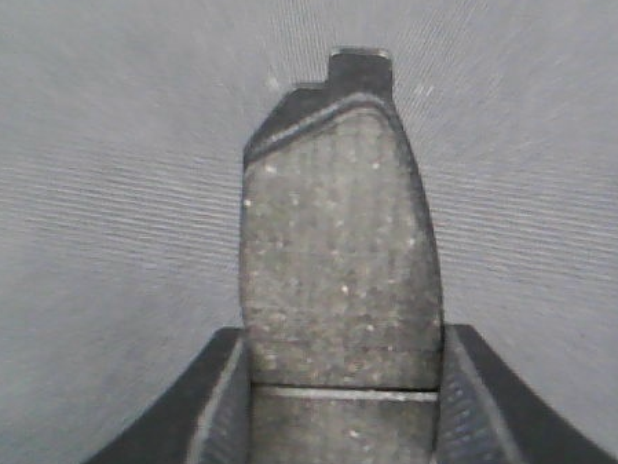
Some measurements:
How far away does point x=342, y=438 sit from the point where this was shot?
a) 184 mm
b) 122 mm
b

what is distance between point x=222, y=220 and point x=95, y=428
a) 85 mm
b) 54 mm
a

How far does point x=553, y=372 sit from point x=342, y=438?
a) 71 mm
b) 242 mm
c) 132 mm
c

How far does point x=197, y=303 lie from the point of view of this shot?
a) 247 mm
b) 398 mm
a

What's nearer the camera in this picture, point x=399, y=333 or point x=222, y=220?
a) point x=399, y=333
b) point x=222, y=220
a

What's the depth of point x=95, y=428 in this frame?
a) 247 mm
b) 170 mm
a

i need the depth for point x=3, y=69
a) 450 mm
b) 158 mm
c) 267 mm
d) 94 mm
c

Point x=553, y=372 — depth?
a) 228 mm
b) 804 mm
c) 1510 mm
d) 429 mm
a

